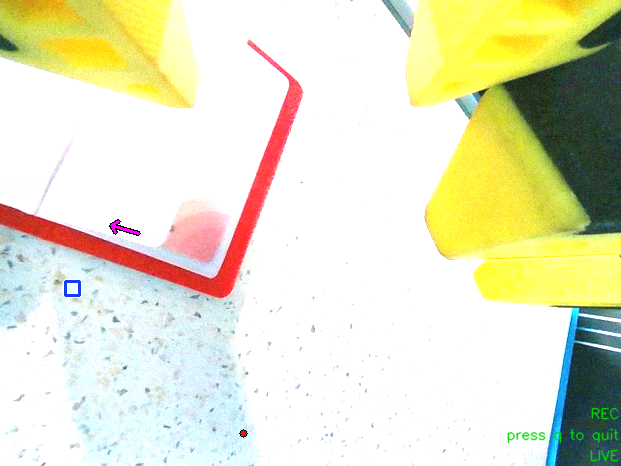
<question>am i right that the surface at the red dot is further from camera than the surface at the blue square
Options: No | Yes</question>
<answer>Yes</answer>
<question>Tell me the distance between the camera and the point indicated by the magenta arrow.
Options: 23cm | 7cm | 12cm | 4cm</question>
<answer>12cm</answer>
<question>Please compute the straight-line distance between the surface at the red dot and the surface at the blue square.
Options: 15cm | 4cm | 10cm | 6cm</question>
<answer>10cm</answer>
